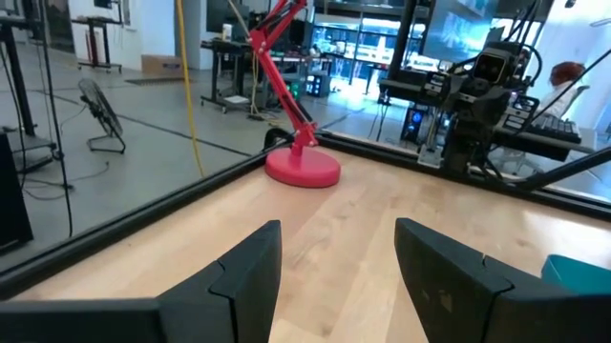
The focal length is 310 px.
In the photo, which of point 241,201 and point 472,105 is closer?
point 241,201

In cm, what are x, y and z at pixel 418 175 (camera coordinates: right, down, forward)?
(24.7, 0.2, 69.0)

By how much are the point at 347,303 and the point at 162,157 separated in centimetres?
256.7

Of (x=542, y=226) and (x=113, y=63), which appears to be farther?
(x=113, y=63)

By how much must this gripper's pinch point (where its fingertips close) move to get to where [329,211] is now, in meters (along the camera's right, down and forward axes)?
(0.023, 0.038, 0.366)

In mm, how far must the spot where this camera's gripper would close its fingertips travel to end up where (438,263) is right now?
41

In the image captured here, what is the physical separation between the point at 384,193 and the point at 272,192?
8.15 inches

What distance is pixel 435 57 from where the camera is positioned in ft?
3.911

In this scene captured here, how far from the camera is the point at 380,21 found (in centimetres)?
470.6

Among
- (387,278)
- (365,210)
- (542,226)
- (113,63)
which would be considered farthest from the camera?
(113,63)

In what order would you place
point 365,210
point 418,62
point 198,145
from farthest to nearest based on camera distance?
point 198,145
point 418,62
point 365,210

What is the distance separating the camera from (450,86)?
525mm

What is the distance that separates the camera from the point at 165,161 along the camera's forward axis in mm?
2491

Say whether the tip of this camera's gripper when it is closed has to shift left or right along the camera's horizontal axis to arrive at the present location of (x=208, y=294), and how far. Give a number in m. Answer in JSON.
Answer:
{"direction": "left", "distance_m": 0.029}

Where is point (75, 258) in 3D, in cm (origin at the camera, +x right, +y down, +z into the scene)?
(-23.3, 8.4, 30.7)

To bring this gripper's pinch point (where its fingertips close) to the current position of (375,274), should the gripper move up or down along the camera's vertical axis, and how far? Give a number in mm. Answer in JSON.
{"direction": "down", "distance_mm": 96}

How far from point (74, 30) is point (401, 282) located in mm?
6477

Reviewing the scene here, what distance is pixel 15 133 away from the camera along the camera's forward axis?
2.178 metres

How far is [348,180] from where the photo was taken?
1.974ft

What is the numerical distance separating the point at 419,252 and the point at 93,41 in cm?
643.8

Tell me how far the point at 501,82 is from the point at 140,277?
1.928 feet

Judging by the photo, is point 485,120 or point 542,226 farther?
point 542,226

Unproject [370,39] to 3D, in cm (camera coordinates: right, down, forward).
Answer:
(98.8, -213.5, 485.1)

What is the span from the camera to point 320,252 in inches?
14.92

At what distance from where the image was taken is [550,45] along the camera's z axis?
3.823 metres

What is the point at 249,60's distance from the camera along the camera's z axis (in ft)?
15.123

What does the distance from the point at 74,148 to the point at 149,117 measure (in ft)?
3.678
